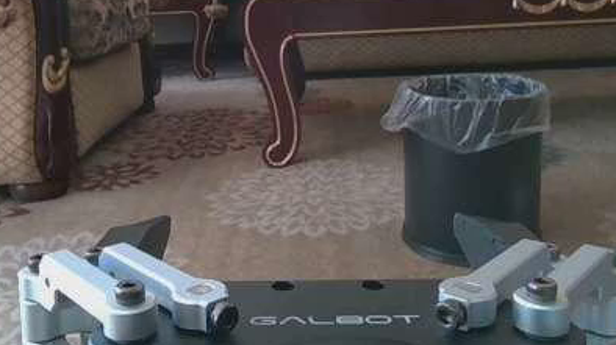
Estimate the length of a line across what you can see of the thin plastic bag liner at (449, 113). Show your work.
Physical size ≈ 24.2 cm
Edges: (385, 113), (549, 113)
Size in pixels = 549 - 385 = 164 px
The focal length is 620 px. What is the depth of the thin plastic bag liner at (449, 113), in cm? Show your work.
Depth = focal length · physical size / size in pixels = 620 · 24.2 / 164 = 91.5 cm
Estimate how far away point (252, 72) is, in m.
2.77
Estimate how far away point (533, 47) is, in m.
2.53
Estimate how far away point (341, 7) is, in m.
1.40
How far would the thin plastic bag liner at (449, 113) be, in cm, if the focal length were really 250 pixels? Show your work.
Depth = focal length · physical size / size in pixels = 250 · 24.2 / 164 = 36.9 cm
